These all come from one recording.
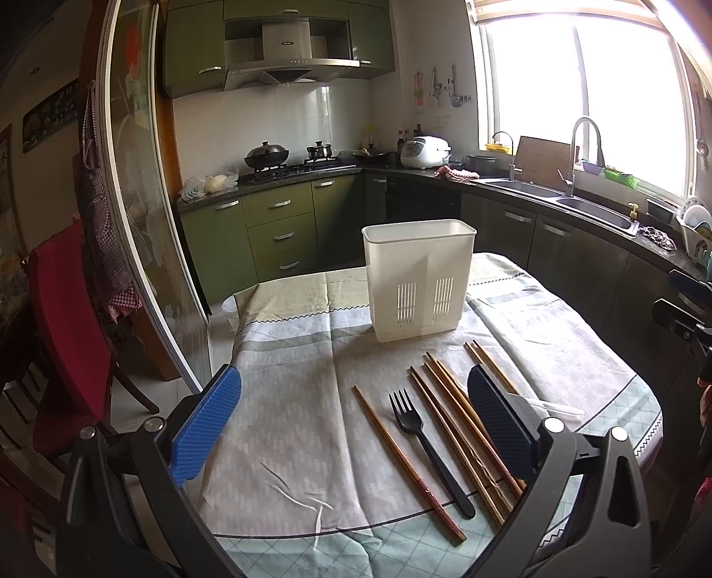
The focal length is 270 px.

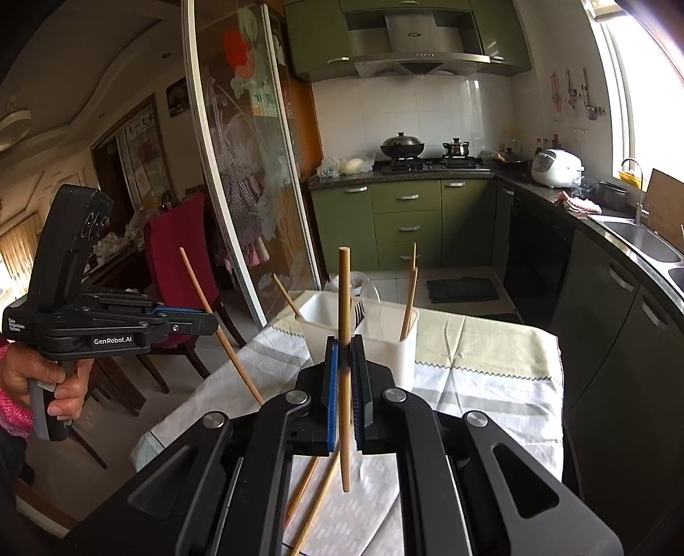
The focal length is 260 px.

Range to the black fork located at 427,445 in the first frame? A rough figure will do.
about 0.24m
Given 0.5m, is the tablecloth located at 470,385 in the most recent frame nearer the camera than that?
yes
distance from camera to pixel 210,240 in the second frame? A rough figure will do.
about 1.44m
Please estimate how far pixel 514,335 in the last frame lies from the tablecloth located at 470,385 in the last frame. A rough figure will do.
about 0.15m
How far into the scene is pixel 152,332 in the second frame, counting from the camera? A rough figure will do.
about 0.14m
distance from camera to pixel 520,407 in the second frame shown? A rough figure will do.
about 0.29m
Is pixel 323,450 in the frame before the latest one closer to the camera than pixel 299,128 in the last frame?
yes
